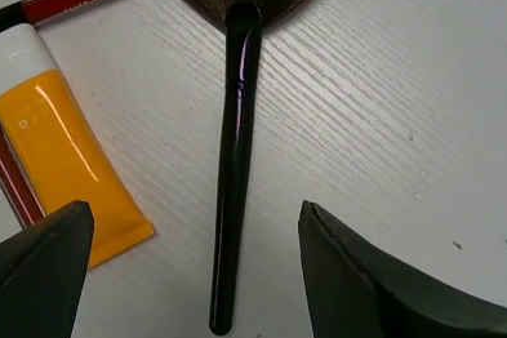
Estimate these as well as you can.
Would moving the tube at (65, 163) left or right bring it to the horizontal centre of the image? Right
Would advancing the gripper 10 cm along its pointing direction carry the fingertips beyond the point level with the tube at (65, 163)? Yes
